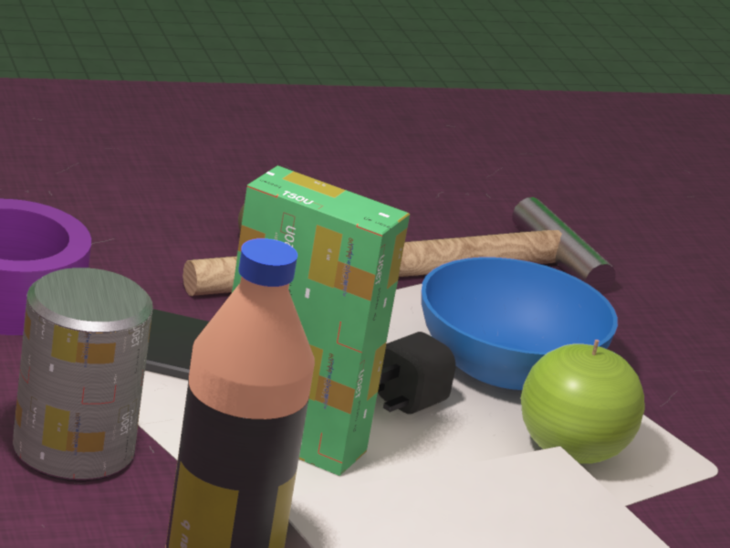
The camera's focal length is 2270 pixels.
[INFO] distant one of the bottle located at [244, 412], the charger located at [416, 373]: The charger.
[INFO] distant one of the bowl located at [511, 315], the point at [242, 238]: The bowl located at [511, 315].
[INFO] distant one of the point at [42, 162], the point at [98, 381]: The point at [42, 162].
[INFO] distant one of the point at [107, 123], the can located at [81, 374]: The point at [107, 123].
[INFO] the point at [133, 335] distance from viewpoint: 1.3 m.
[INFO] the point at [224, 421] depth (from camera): 1.2 m.
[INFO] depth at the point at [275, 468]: 1.2 m.
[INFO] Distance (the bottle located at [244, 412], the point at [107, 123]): 0.7 m.
